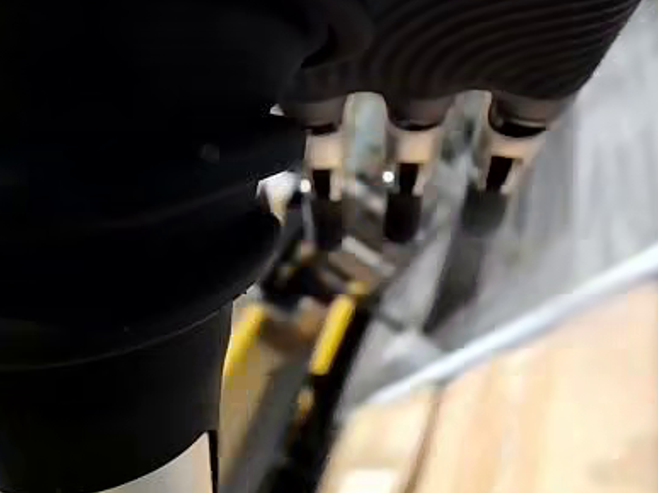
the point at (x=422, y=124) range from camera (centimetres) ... 14.0
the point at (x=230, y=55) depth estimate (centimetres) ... 5.6
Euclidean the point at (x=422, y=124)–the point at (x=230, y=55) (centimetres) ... 9.2
